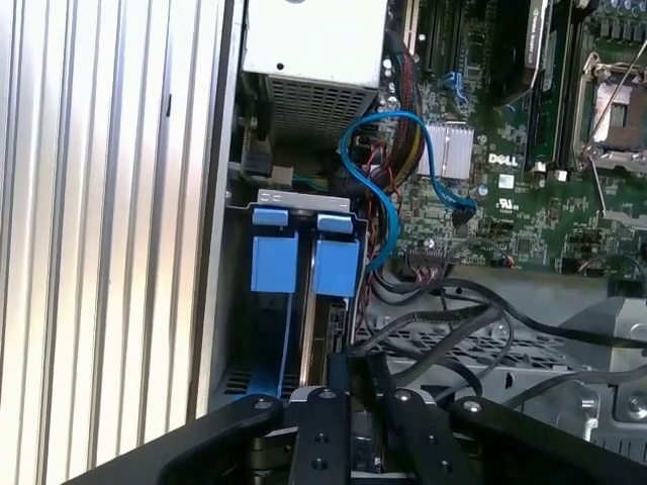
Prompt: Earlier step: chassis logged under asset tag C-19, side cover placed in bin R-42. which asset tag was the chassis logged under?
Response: The chassis was logged under asset tag C-19.

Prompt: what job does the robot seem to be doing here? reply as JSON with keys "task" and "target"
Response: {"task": "working inside an open computer, possibly disassembly or cable handling", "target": "computer internals"}

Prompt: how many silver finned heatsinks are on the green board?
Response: There is one silver finned heatsink on the green board.

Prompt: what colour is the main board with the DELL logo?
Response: The board with the DELL logo is green.

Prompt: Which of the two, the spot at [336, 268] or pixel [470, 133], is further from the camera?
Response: Pixel [470, 133].

